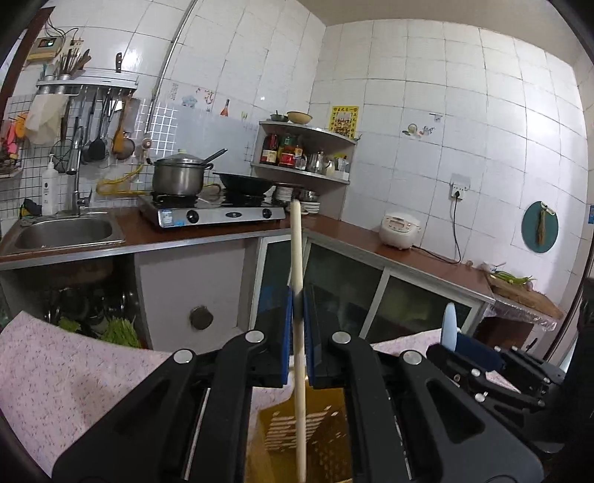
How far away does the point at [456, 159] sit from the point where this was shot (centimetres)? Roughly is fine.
approximately 121 centimetres
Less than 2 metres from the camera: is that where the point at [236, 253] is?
yep
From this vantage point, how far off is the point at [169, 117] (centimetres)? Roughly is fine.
approximately 101 centimetres
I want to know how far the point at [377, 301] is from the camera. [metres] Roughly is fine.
approximately 1.07 metres
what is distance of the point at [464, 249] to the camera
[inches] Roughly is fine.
approximately 49 inches
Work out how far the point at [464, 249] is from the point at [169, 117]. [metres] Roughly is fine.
approximately 1.99 metres
